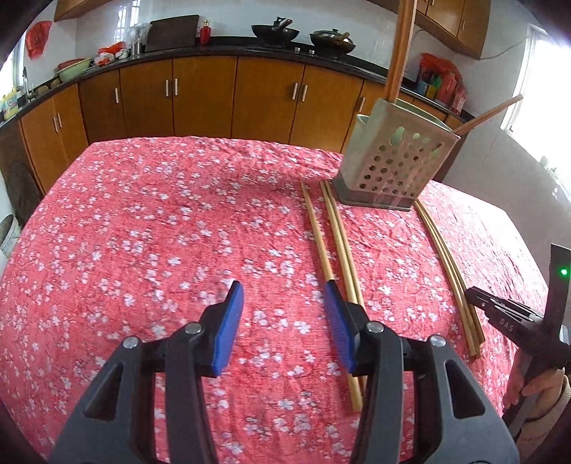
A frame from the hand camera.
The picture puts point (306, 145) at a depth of 1.378 metres.
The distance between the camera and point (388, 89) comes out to 0.155 metres.
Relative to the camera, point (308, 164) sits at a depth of 0.317 metres.
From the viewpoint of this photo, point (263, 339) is 0.148 metres away.
